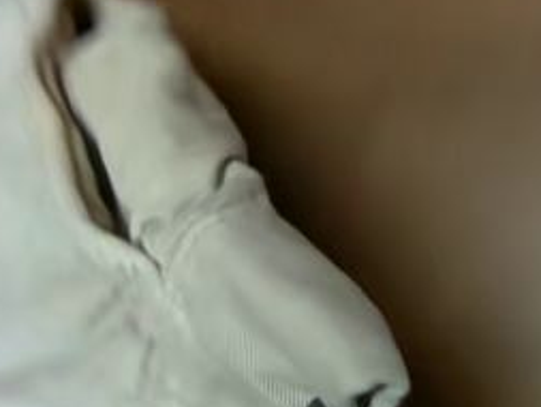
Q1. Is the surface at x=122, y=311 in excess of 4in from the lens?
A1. yes

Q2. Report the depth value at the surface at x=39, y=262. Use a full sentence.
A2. Along the camera's viewing axis, the surface at x=39, y=262 is 9.8in out.

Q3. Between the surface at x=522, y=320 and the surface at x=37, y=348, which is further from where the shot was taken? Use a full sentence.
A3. Of the surface at x=37, y=348 and the surface at x=522, y=320, the one sitting further away is the surface at x=37, y=348.

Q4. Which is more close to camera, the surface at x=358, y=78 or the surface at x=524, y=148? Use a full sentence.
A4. Looking at the surface at x=358, y=78 and the surface at x=524, y=148, what sits nearer the lens is the surface at x=524, y=148.

